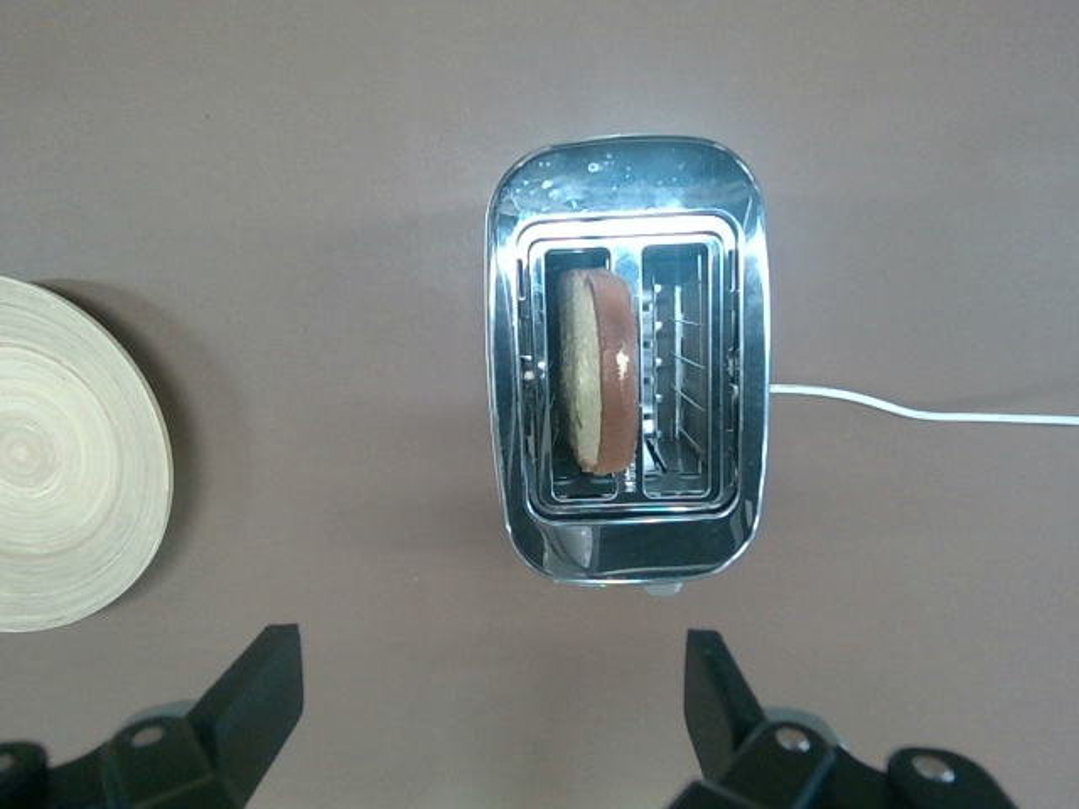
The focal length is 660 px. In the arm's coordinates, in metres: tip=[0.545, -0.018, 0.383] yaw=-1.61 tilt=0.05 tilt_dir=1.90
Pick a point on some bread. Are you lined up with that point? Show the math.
Bread: at (597, 324)
Going straight down, the gripper lands at: (539, 462)
Error right in the picture: about 0.030 m
Error up in the picture: about 0.078 m
Picture right, in the arm's axes = (cos(yaw), sin(yaw)) = (cos(-1.61), sin(-1.61)) = (-0.039, -0.999)
Picture up, in the arm's axes = (-sin(yaw), cos(yaw)) = (0.999, -0.039)
Move = error right * picture right + error up * picture up = 0.030 * (-0.039, -0.999) + 0.078 * (0.999, -0.039) = (0.077, -0.033) m
New position = tip + move = (0.545, -0.018) + (0.077, -0.033) = (0.622, -0.051) m
Distance to move = sqrt(0.077^2 + (-0.033)^2) = 0.084 m
Lined up (within 0.02 m)? 0.084 >= 0.02, so no
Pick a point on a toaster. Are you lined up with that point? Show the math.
Toaster: at (658, 211)
Going straight down, the gripper lands at: (539, 462)
Error right in the picture: about 0.065 m
Error up in the picture: about 0.136 m
Picture right, in the arm's axes = (cos(yaw), sin(yaw)) = (cos(-1.61), sin(-1.61)) = (-0.039, -0.999)
Picture up, in the arm's axes = (-sin(yaw), cos(yaw)) = (0.999, -0.039)
Move = error right * picture right + error up * picture up = 0.065 * (-0.039, -0.999) + 0.136 * (0.999, -0.039) = (0.133, -0.070) m
New position = tip + move = (0.545, -0.018) + (0.133, -0.070) = (0.678, -0.088) m
Distance to move = sqrt(0.133^2 + (-0.070)^2) = 0.150 m
Lined up (within 0.02 m)? 0.150 >= 0.02, so no
